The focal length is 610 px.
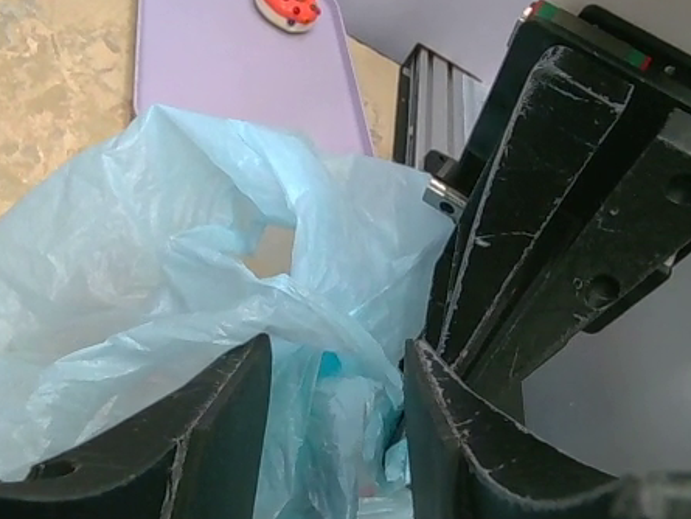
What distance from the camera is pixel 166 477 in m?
0.072

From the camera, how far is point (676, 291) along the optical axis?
0.732 meters

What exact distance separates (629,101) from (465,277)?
59mm

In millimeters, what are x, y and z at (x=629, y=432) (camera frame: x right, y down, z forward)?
(259, 158, 541)

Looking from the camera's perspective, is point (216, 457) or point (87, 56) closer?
point (216, 457)

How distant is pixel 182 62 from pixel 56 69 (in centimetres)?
10.5

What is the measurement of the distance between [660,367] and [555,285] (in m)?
0.556

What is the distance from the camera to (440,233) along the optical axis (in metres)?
0.223

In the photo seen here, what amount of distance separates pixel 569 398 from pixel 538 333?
411 millimetres

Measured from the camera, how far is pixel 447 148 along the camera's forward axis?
0.661 metres

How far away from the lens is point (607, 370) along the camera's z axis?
22.72 inches

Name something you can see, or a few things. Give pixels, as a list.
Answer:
- bag handle strand (323, 407)

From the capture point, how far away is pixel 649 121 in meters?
0.136

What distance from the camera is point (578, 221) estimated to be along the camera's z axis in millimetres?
150

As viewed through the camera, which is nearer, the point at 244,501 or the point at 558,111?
the point at 244,501

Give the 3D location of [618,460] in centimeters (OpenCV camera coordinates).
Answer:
(23.6, 17.4, 51.4)

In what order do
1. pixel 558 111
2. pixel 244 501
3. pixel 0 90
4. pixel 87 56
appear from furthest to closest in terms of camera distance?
pixel 87 56 > pixel 0 90 > pixel 558 111 > pixel 244 501

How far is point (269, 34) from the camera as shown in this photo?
61.3cm
